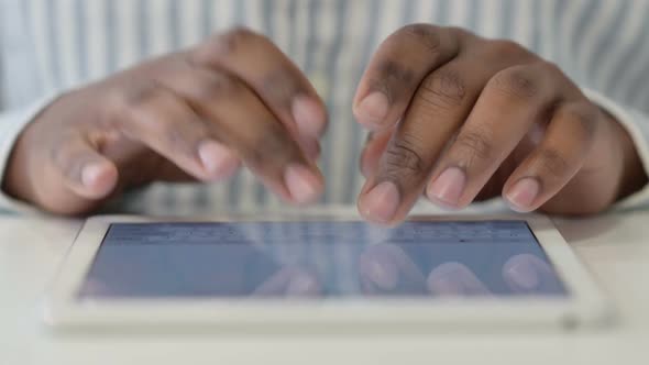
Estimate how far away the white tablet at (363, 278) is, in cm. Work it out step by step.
Opposite edges: (53, 285), (599, 285)
True size ≈ 21.4 cm
Apparent size = 599 - 53 = 546 px
Focal length ≈ 1530 px
Depth = focal length × true size / apparent size = 1530 × 21.4 / 546 = 60.0 cm
